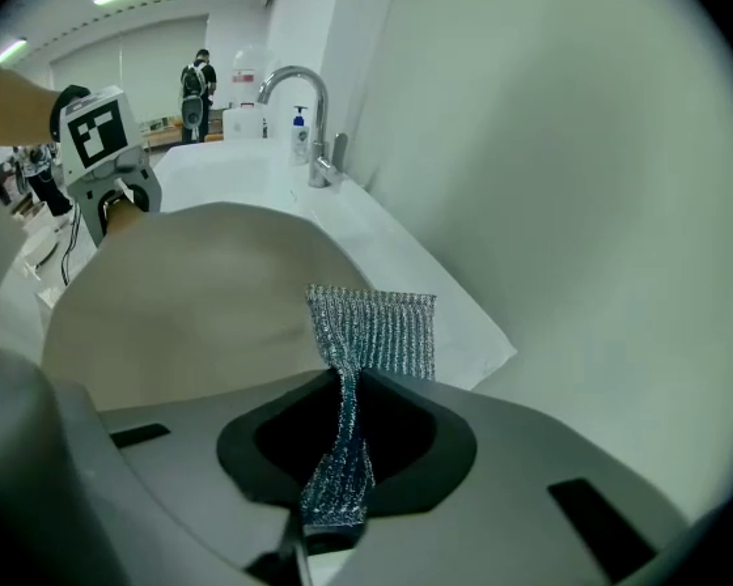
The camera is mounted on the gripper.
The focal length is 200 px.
how far away is the surface at [289, 260] from the camera in this shot
Answer:
Roughly 225 mm from the viewpoint.
Find the scrubber and give the pixel.
Answer:
[365, 335]
